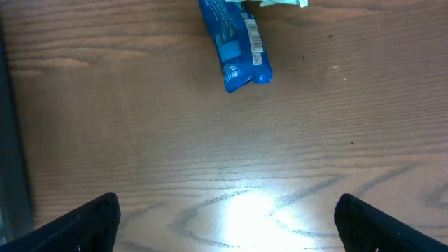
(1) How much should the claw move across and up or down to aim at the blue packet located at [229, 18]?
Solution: In the wrist camera view, aligning the jaws with the blue packet takes a move of 0.4 cm right and 6.9 cm up.
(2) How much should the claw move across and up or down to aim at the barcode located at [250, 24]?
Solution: In the wrist camera view, aligning the jaws with the barcode located at [250, 24] takes a move of 2.6 cm right and 6.3 cm up.
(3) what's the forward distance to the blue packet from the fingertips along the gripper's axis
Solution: The gripper's remaining advance to be level with the blue packet is 18.7 cm.
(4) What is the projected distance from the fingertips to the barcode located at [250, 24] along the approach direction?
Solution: The remaining forward travel before the fingers are even with the barcode located at [250, 24] is 18.3 cm.
